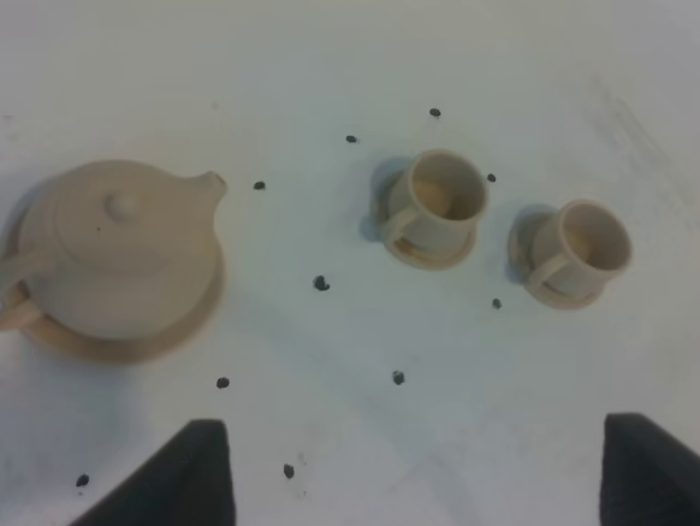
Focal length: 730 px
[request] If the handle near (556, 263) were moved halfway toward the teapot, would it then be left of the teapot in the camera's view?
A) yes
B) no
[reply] B
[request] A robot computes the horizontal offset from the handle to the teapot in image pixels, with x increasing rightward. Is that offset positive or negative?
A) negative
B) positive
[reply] A
